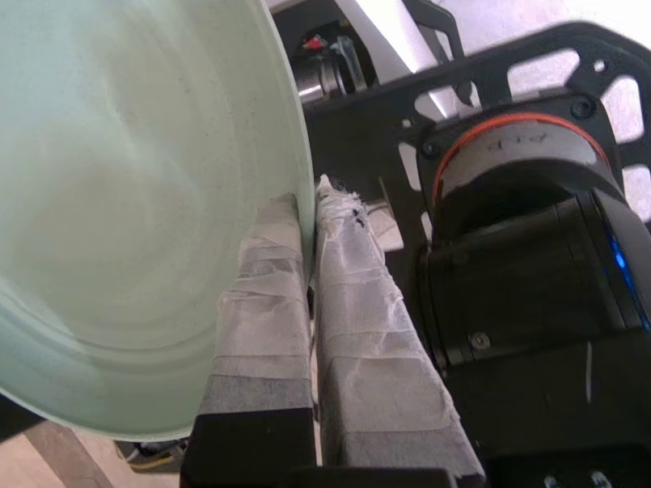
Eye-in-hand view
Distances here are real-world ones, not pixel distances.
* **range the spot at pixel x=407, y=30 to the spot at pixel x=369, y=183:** 58.2 cm.
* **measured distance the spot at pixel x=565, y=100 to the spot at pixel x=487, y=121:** 3.9 cm.
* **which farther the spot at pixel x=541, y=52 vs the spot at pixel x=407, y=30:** The spot at pixel x=407, y=30.
